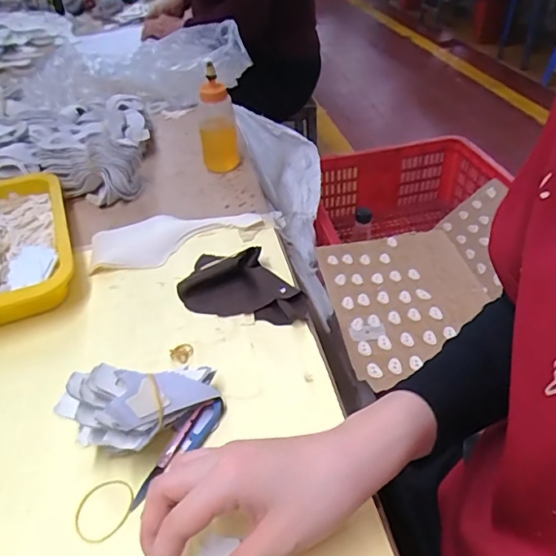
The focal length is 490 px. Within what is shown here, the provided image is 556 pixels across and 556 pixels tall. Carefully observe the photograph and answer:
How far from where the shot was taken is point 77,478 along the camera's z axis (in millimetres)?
361

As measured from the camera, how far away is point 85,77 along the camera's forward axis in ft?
3.35

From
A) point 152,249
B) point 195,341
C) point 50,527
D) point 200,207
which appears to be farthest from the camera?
point 200,207

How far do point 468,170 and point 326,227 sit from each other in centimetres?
36.4

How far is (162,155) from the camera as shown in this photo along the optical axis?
746 millimetres

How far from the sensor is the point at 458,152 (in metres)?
1.18

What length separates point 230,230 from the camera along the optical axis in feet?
1.93

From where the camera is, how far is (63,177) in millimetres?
653

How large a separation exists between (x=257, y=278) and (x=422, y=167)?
846 millimetres

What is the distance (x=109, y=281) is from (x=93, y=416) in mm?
210

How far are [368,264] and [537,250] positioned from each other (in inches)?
22.90

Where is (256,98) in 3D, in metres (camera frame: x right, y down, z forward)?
(-0.052, -0.431, 1.183)

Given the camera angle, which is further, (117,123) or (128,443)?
(117,123)

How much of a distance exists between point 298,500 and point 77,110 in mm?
699

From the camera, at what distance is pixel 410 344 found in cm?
70.3

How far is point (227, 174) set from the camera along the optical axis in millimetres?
691

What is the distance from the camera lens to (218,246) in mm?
568

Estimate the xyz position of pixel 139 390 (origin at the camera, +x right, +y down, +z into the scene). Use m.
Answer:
(-0.102, 0.084, 0.365)

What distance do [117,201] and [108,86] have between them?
51.0 centimetres

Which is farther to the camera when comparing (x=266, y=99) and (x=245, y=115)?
(x=266, y=99)

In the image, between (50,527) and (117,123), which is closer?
(50,527)

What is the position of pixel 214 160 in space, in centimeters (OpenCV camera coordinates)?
(-9.0, -16.9, 70.6)

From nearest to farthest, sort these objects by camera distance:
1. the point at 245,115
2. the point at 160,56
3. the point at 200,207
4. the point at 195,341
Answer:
the point at 195,341, the point at 200,207, the point at 245,115, the point at 160,56
